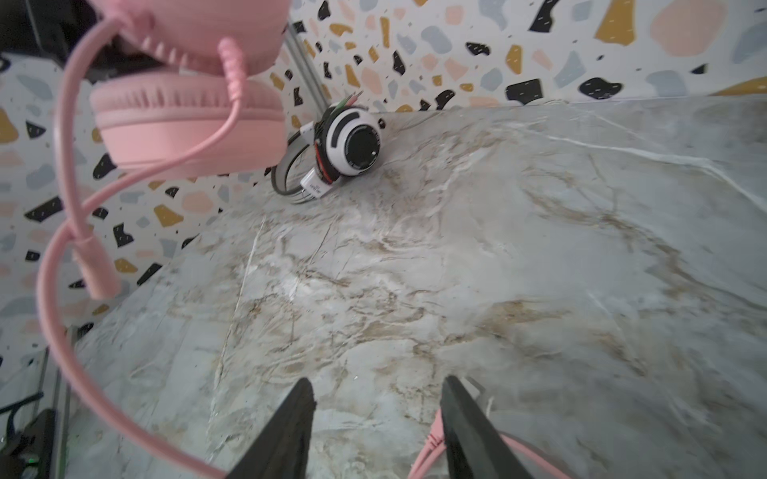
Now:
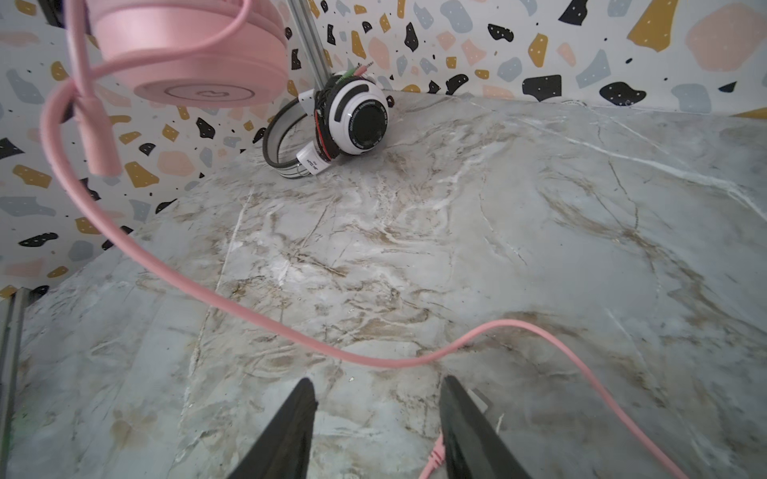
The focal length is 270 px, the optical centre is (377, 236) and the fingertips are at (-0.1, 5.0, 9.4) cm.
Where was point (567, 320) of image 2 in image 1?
[551, 304]
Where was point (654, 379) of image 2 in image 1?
[633, 351]
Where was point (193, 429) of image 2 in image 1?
[219, 434]
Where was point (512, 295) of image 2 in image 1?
[499, 287]
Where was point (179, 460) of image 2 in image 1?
[208, 462]
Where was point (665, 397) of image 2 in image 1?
[643, 366]
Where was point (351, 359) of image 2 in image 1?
[355, 360]
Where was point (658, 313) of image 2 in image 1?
[636, 289]
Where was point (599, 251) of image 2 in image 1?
[580, 238]
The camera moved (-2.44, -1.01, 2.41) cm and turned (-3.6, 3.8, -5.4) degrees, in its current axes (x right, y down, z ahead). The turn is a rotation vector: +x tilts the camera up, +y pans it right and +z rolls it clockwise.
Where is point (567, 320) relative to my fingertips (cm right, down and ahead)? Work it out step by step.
Match in image 1: (551, 304)
Lens distortion: small
Without the rotation = (551, 304) rotated by (3.6, -3.8, 5.4) degrees = (518, 298)
Disparity in x = 518 - 567 = -49 px
Pixels from centre = 518 - 377 = 141 px
Depth = (focal length * move right - pixels from centre * move ahead) / disparity = (270 * (-2.44) - 141 * 2.41) / (-49) = (-658.8 - 339.81) / (-49) = -998.61 / (-49) = 20.4 cm
Right of the camera: about 14.4 cm
Down from the camera: about 5.9 cm
Offset = (right, down, depth) - fingertips = (14.4, 5.9, 20.4) - (-0.1, 5.0, 9.4) = (14.5, 0.9, 11.0) cm
Between the fingers? no
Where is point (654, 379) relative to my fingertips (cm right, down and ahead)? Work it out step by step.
Match in image 1: (633, 351)
Lens distortion: small
Without the rotation = (633, 351) rotated by (3.6, -3.8, 5.4) degrees = (585, 346)
Disparity in x = 585 - 654 = -69 px
Pixels from centre = 585 - 377 = 208 px
Depth = (focal length * move right - pixels from centre * move ahead) / disparity = (270 * (-2.44) - 208 * 2.41) / (-69) = (-658.8 - 501.28) / (-69) = -1160.08 / (-69) = 16.8 cm
Right of the camera: about 17.3 cm
Down from the camera: about 8.4 cm
Offset = (right, down, depth) - fingertips = (17.3, 8.4, 16.8) - (-0.1, 5.0, 9.4) = (17.4, 3.4, 7.4) cm
Between the fingers? no
